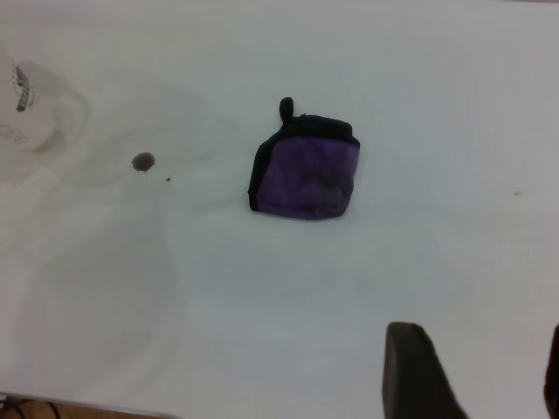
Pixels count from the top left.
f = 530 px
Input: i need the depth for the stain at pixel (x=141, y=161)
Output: About 23.4 inches
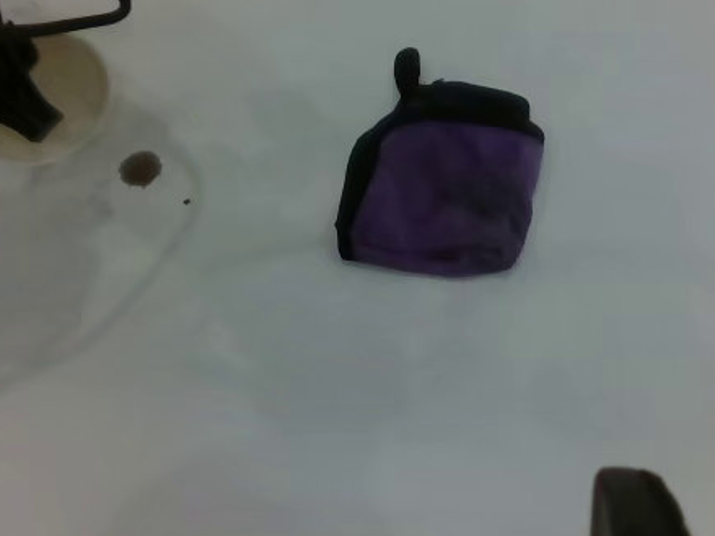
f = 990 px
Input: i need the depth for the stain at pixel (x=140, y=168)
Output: About 23.5 inches
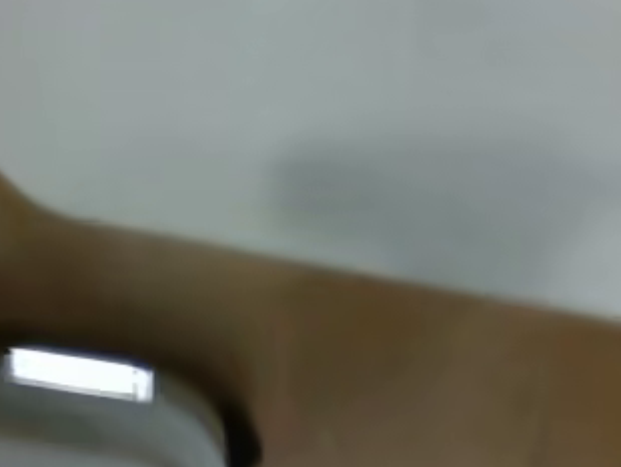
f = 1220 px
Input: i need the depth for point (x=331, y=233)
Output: About 15.7 inches
